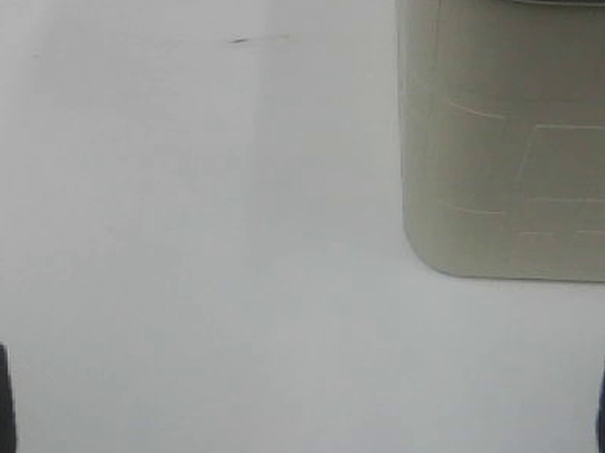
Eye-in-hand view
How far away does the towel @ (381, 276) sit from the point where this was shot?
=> The camera can't see the towel from here.
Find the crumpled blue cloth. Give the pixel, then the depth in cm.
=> This photo doesn't show any crumpled blue cloth.
